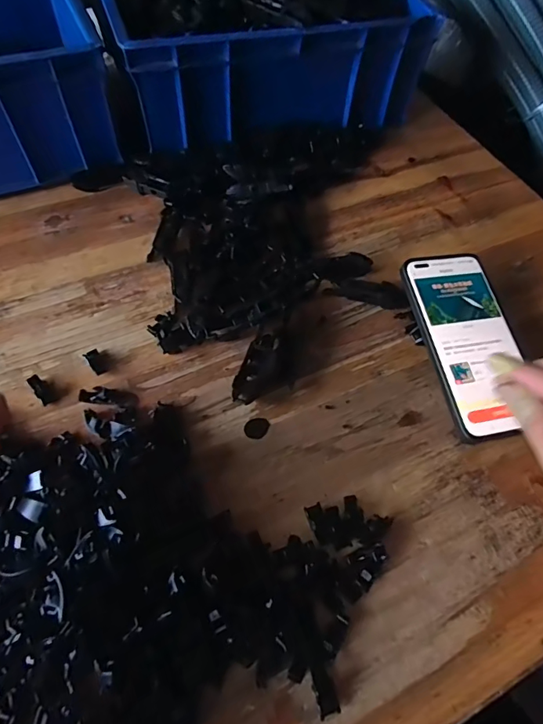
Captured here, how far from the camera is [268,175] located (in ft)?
1.53

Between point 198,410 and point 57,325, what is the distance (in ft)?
0.48

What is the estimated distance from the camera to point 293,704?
0.27 meters

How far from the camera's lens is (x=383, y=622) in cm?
29.0

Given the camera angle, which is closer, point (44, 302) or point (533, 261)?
point (44, 302)

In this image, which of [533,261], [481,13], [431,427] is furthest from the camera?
[481,13]

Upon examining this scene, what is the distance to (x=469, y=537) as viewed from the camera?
0.32 meters

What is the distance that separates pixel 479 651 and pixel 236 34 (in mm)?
528

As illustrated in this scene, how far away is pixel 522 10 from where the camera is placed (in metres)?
0.59

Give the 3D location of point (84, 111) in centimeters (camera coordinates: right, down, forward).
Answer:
(-17.7, -23.8, 43.6)

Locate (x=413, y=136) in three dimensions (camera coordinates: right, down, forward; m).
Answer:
(0.176, -0.281, 0.552)

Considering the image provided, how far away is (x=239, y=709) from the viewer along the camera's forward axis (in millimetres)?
264

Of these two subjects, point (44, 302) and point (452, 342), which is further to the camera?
point (44, 302)

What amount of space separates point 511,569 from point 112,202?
469 mm

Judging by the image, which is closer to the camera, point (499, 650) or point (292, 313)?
point (499, 650)

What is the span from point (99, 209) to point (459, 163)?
0.41 m

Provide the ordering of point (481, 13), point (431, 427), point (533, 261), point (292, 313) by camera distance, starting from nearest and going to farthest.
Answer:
point (431, 427) < point (292, 313) < point (533, 261) < point (481, 13)

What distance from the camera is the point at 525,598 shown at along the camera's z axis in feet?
0.97

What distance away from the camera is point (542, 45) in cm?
59.4

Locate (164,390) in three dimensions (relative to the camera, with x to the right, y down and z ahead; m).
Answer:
(-0.083, 0.021, 0.367)

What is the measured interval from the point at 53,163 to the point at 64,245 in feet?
0.30

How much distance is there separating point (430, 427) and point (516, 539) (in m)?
0.09

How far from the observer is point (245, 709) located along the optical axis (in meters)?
0.27
